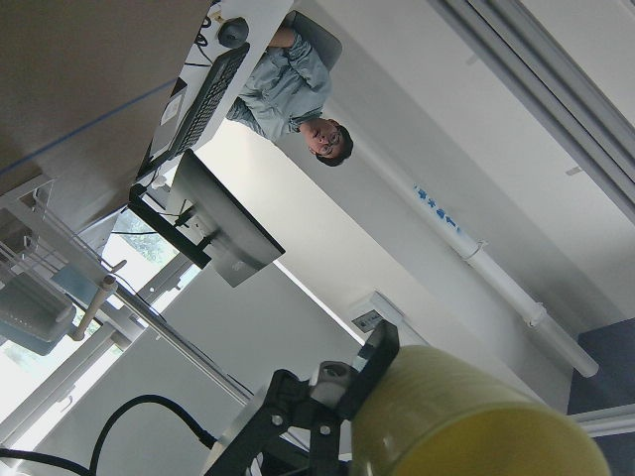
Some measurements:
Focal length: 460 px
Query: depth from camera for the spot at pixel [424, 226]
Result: The depth is 268.5 cm.
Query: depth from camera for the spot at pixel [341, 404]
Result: The depth is 23.0 cm.
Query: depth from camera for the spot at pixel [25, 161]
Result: The depth is 56.4 cm.
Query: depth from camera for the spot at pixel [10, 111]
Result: The depth is 46.7 cm.
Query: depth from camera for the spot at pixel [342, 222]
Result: The depth is 251.0 cm.
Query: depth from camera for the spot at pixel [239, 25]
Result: The depth is 105.5 cm.
